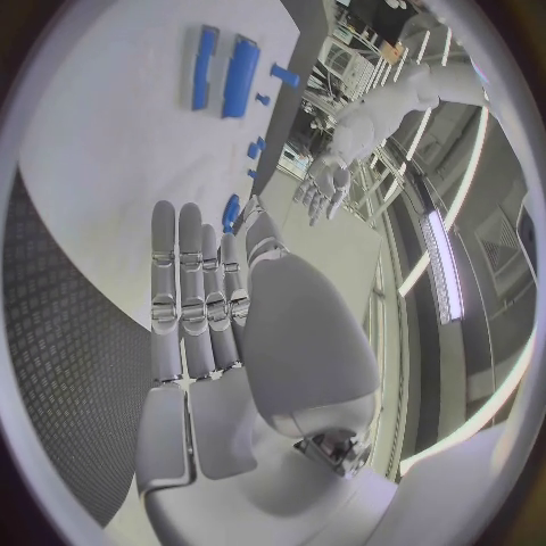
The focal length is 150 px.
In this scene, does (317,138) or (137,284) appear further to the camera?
(317,138)

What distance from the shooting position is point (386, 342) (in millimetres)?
1484

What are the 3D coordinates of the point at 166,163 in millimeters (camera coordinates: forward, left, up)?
(104, 88, 77)

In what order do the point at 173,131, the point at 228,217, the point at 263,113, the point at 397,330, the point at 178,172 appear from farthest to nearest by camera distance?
the point at 397,330 > the point at 228,217 > the point at 263,113 > the point at 178,172 > the point at 173,131

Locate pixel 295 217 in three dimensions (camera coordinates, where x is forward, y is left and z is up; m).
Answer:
(1.093, -0.205, 0.324)

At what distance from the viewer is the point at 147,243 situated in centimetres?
12.3

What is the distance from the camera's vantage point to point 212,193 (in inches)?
8.66

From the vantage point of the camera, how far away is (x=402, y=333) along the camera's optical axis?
135.2 centimetres

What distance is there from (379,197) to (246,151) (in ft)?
8.570

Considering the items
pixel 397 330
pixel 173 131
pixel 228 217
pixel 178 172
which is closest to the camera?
pixel 173 131

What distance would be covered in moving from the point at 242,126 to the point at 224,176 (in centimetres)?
7.2

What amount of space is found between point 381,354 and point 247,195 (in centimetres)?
199.8

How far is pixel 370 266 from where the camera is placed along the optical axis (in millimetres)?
1154

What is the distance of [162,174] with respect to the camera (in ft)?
0.346

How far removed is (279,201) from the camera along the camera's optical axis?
3.528 ft

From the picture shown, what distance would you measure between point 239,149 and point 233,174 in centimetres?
4.4

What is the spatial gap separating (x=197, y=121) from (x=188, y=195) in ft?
0.229

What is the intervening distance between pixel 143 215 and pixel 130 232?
17mm

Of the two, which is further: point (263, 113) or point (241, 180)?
point (241, 180)

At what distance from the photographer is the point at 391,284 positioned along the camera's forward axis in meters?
1.705

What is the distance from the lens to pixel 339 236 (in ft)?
3.715

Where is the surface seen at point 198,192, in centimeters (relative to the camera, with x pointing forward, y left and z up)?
(17.8, 9.0, 8.4)
